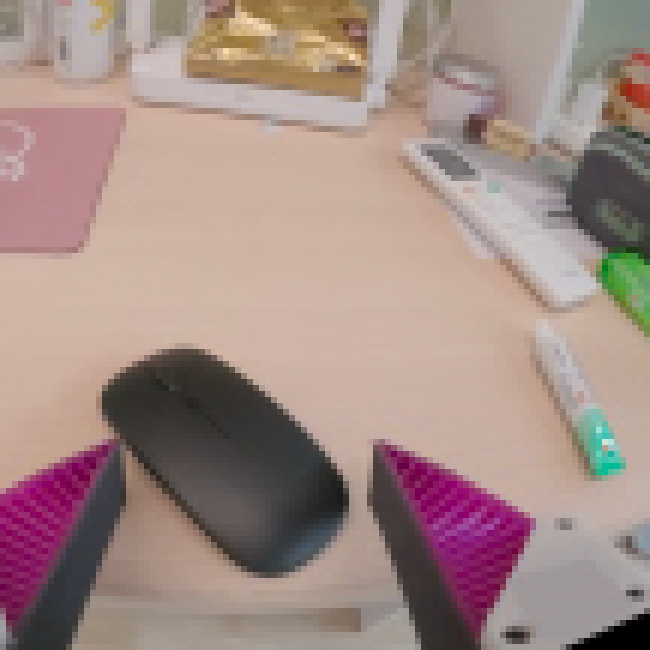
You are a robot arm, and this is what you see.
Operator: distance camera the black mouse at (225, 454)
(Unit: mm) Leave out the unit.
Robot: 190
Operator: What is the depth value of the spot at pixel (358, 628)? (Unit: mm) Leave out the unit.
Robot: 884
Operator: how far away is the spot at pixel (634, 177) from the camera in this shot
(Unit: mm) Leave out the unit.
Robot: 335
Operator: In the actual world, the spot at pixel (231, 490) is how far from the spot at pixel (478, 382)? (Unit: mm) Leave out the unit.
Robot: 147
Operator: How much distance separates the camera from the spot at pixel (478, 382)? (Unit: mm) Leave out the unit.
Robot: 271
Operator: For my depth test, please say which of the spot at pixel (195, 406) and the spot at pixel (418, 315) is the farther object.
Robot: spot at pixel (418, 315)
